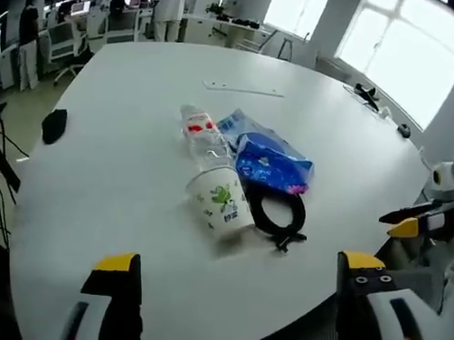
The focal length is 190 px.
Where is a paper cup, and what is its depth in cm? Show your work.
Pixel: (214, 191)
Opposite edges: (198, 213), (243, 193)
Span in pixels = √((243 − 198)² + (213 − 193)²) = 49 px
True span ≈ 6.1 cm
Depth = focal length × true span ÷ span in pixels = 190 × 6.1 ÷ 49 = 23.7 cm
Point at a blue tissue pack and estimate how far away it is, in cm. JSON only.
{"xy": [267, 161], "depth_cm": 32.7}
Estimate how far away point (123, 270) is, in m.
0.07
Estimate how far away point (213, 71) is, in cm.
61.8
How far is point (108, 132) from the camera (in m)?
0.30
